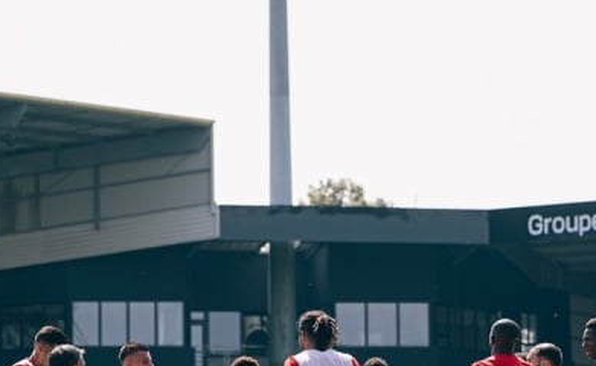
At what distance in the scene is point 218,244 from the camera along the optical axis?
54851 mm

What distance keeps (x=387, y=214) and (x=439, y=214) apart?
1.34 meters

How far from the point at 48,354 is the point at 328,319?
2.53 m

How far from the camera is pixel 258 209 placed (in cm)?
5284

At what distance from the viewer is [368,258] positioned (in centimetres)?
5510

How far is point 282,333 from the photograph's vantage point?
2138 inches

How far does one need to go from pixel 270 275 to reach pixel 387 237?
3326 mm

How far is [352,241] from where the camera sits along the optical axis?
53.2 metres

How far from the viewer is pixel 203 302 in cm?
5514

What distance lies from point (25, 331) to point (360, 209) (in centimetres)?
929

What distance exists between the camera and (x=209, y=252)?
2186 inches

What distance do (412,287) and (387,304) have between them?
0.79m

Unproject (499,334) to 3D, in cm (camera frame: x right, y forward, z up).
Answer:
(164, 1742, -124)

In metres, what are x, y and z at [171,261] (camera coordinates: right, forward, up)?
(-3.24, 54.62, -2.01)

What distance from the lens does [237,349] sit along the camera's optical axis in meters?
54.6

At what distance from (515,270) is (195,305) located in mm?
8935

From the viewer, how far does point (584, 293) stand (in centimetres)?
5898

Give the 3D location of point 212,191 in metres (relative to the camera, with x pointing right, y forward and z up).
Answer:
(-2.10, 52.56, -0.21)
